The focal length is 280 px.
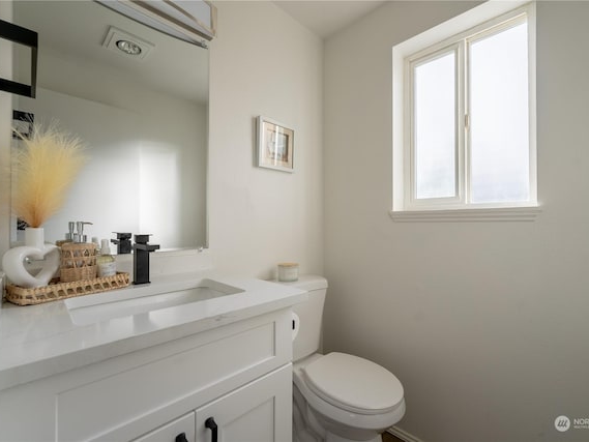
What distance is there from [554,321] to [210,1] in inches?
76.5

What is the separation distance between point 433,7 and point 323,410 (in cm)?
186

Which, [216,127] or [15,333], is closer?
[15,333]

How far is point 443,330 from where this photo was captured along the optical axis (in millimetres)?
1293

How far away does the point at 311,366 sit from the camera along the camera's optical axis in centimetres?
126

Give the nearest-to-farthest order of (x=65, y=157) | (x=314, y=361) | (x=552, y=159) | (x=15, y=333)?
(x=15, y=333) → (x=65, y=157) → (x=552, y=159) → (x=314, y=361)

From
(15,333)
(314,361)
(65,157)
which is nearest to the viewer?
(15,333)

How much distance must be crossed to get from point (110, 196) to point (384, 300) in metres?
1.37

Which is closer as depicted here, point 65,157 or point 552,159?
point 65,157

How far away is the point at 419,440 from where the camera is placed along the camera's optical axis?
1361 mm

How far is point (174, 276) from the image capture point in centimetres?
111

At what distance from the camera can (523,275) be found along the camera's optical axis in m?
1.09

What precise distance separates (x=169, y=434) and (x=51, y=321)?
14.1 inches

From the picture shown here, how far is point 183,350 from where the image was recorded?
0.64m

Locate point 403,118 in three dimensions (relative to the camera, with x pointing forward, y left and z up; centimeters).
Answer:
(155, -62, 58)

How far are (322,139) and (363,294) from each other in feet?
3.36

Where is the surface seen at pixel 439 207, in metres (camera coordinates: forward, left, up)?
(1.41, -0.75, 0.07)

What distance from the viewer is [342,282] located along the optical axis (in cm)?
171

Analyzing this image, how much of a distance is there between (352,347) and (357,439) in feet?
1.92

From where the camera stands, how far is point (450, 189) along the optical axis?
1.40 metres

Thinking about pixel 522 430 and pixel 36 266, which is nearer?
pixel 36 266

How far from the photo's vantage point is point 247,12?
1.40 meters

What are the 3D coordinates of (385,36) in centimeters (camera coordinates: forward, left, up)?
(150, -50, 101)
